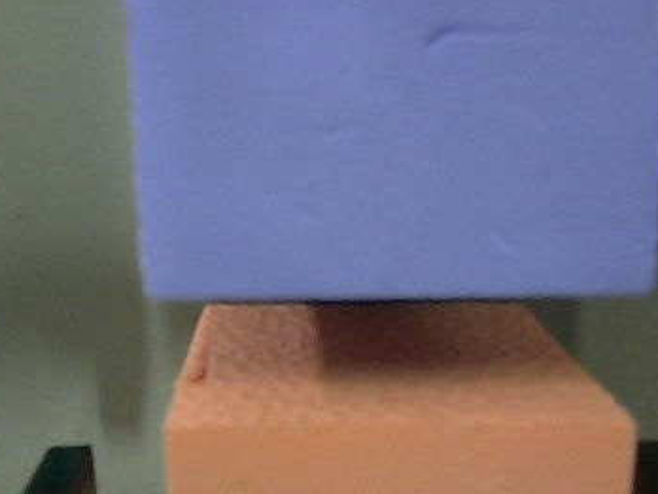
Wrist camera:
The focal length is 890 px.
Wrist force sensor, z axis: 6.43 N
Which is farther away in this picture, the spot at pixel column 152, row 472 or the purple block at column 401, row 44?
My answer is the spot at pixel column 152, row 472.
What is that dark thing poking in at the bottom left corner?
It looks like the tip of one of the gripper's fingers.
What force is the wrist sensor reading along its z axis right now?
6.43 N
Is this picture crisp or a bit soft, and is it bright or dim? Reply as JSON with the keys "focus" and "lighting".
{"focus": "soft", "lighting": "dim"}
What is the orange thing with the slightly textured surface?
An orange foam-like block
